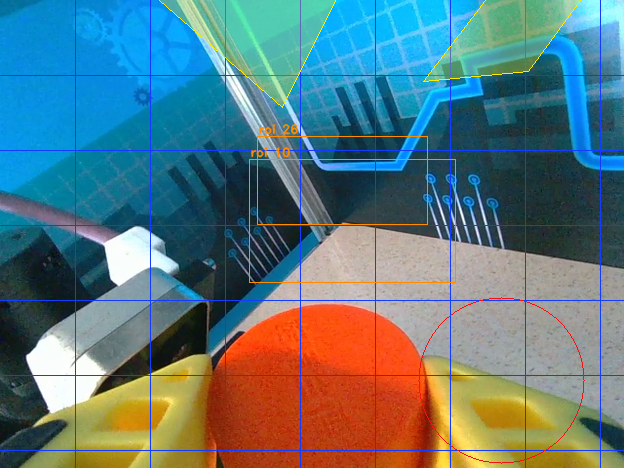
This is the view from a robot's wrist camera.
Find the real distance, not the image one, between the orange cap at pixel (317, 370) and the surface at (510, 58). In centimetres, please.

Roughly 44.0 cm in a straight line.

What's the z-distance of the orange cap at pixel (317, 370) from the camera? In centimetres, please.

Roughly 8.3 cm from the viewpoint.

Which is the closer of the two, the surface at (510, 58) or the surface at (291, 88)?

The closer one is the surface at (510, 58).

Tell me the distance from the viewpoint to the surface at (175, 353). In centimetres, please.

I'd estimate 11.7 cm.

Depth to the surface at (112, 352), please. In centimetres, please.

I'd say 9.5 cm.

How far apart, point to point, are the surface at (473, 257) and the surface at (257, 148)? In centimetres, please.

Roughly 47.5 cm.

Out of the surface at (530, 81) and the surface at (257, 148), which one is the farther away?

The farther one is the surface at (257, 148).

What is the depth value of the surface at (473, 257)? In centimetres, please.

It's roughly 59.7 cm from the lens.

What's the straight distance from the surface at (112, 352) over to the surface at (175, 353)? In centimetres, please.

The distance is about 2.4 cm.

